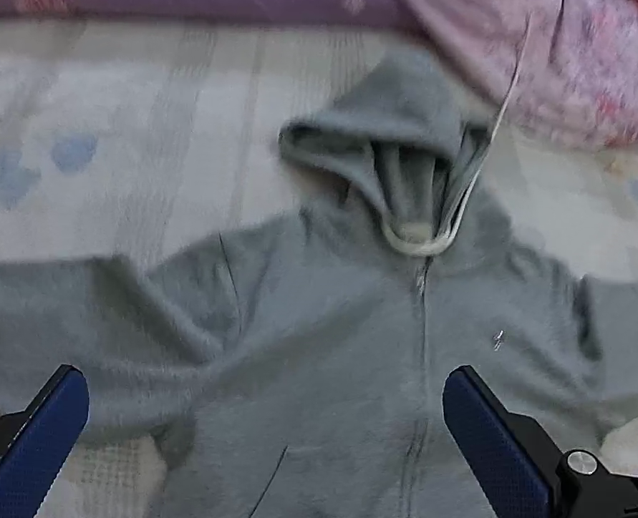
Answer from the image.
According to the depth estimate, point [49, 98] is 474 mm from the camera.
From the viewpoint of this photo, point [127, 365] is 356 mm away.
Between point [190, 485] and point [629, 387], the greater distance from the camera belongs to point [629, 387].
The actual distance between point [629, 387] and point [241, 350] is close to 459 mm.
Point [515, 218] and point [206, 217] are 370 mm apart.
